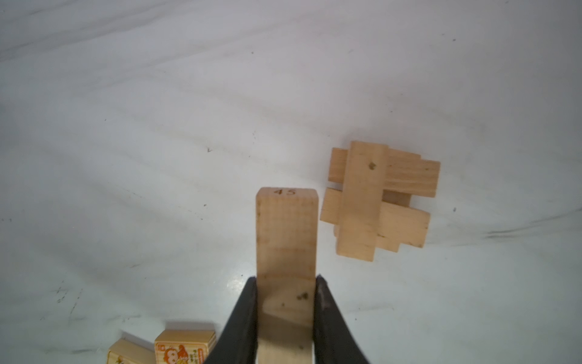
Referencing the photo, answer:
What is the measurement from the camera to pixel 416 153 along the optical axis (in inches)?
6.74

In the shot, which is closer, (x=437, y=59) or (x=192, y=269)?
(x=437, y=59)

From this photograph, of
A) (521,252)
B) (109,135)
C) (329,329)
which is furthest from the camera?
(109,135)

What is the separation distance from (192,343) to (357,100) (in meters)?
0.26

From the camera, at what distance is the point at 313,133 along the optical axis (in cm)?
18.6

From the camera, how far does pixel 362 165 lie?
0.457ft

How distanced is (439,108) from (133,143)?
0.30m

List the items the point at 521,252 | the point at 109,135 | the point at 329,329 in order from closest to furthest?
the point at 329,329
the point at 521,252
the point at 109,135

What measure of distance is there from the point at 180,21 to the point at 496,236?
339mm

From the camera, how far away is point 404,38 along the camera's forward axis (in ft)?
0.56

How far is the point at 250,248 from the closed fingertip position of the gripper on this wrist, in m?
0.11

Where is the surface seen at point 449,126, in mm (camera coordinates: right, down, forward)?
(135, -35, 166)

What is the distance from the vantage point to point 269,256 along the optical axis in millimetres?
82

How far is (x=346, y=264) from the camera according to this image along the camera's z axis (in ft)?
0.60

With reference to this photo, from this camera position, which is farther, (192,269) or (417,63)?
(192,269)

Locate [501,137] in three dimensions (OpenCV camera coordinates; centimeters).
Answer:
(17.1, -2.5, 16.0)

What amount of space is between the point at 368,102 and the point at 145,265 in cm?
27.3

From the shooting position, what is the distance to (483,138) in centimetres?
16.2

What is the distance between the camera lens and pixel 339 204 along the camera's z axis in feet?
0.51

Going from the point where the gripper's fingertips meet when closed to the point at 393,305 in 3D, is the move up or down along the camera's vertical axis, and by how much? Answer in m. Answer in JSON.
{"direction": "down", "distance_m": 0.057}

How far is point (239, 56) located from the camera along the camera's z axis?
0.20 meters

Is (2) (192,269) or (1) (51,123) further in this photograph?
(1) (51,123)

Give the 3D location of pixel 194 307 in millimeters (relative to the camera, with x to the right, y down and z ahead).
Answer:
(-93, 131, 211)

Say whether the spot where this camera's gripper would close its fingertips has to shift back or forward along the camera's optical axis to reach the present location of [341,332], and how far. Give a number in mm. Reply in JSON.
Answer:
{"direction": "back", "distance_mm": 32}

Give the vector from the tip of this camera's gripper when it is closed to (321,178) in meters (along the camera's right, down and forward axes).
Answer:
(0.035, -0.045, 0.092)

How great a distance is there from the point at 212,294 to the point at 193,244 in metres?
0.05

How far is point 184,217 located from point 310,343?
0.17m
